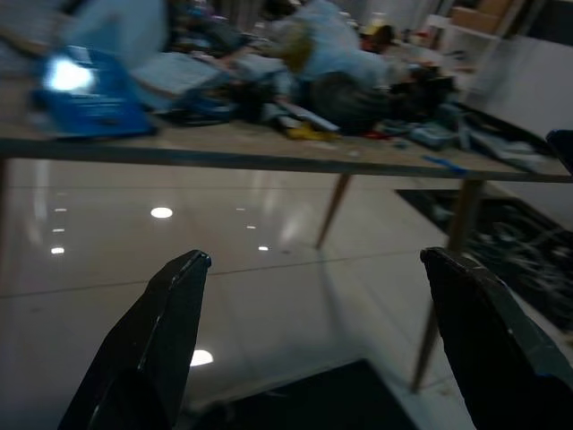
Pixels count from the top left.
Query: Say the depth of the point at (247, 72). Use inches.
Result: Looks like 18.3 in.
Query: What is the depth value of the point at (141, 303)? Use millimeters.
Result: That's 82 mm.
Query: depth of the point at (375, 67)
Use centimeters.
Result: 61.6 cm.
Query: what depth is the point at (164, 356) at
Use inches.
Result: Looks like 3.0 in.
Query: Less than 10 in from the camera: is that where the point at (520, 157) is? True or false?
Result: False.
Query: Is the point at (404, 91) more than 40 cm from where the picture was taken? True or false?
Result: True.
